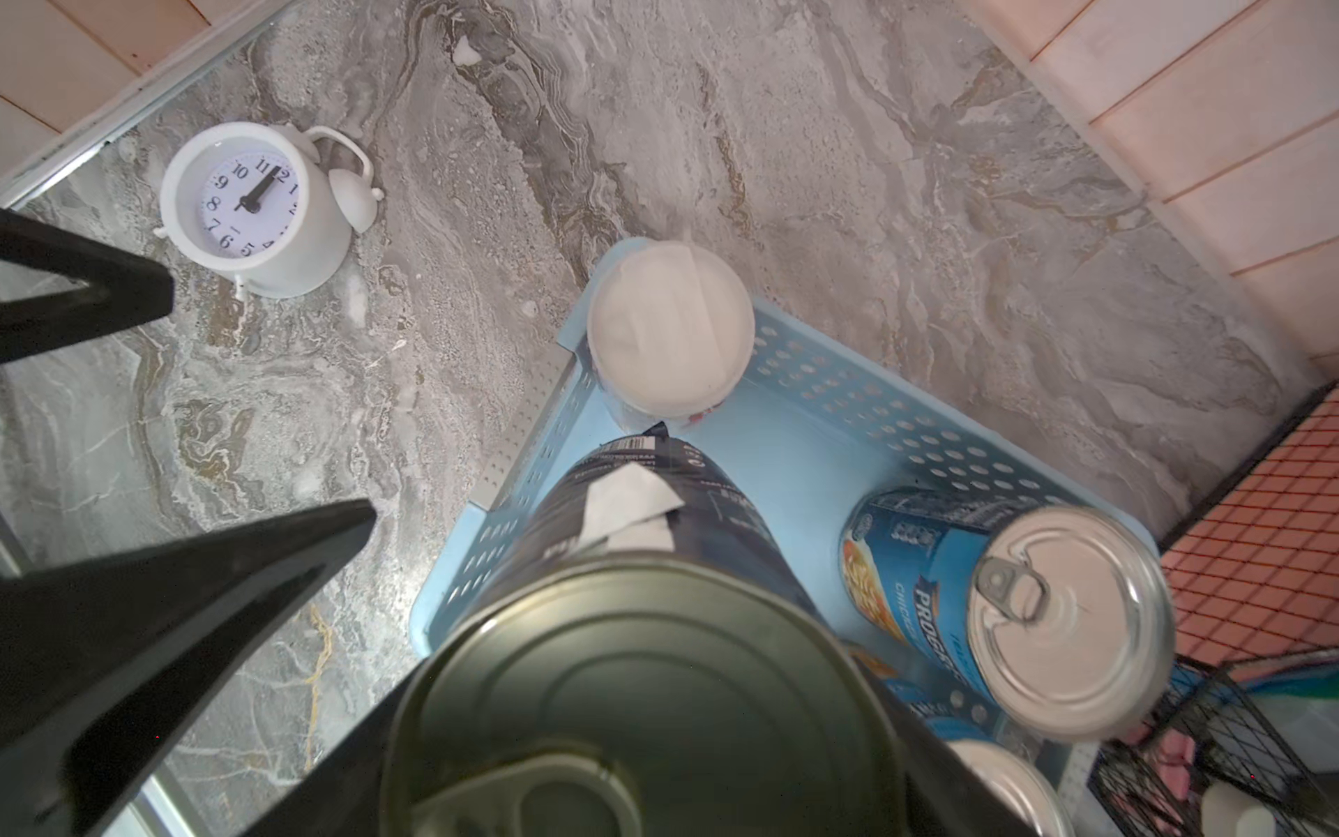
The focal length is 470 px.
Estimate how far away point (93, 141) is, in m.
0.312
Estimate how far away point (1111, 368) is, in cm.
31.7
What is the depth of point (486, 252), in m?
0.311
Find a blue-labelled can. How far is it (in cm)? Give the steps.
Position in the image: (1015, 588)
Opposite edges: (957, 676), (1071, 506)
Apparent size = sqrt((1071 - 957)^2 + (676 - 506)^2) = 205 px
Physical size ≈ 8.1 cm
Depth = focal length * physical size / apparent size = 470 * 8.1 / 205 = 18.6 cm
